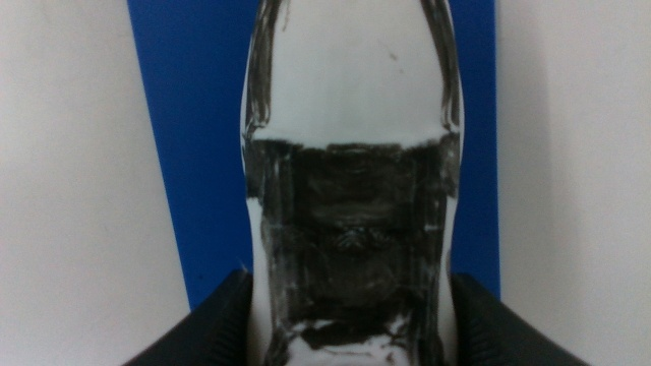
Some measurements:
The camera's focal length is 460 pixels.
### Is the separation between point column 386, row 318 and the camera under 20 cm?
Yes.

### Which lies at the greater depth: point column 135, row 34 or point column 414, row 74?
Point column 135, row 34.

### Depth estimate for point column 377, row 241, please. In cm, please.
9.0 cm.

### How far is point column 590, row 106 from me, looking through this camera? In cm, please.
14.1 cm.

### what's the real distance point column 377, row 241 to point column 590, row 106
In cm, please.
9.5 cm.

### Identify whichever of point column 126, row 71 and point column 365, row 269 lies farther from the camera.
Point column 126, row 71.

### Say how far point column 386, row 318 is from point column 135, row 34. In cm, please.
11.1 cm.

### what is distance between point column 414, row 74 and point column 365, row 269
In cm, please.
4.0 cm.

